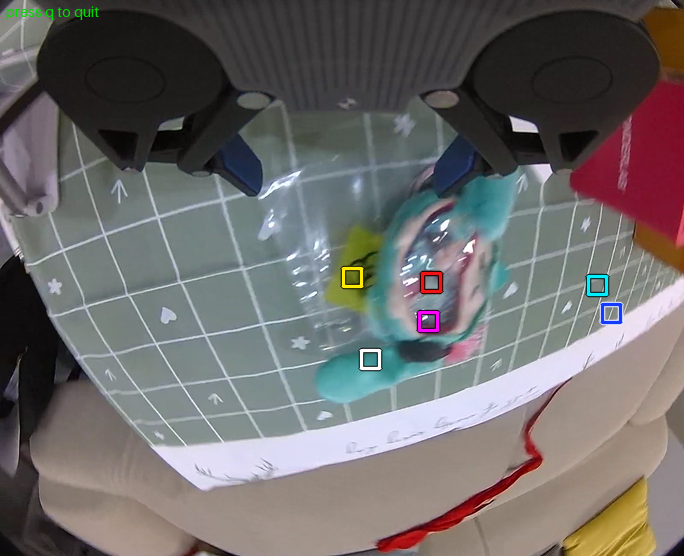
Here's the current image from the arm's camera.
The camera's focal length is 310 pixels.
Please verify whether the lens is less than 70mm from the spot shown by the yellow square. nope
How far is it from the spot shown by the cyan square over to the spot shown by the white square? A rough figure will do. approx. 301mm
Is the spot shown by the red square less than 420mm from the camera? yep
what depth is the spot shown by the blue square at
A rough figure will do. approx. 326mm
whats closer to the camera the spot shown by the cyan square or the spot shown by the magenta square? the spot shown by the magenta square
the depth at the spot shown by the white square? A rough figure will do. approx. 180mm
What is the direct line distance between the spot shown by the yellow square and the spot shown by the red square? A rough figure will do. approx. 45mm
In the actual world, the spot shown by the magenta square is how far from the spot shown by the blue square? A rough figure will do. approx. 353mm
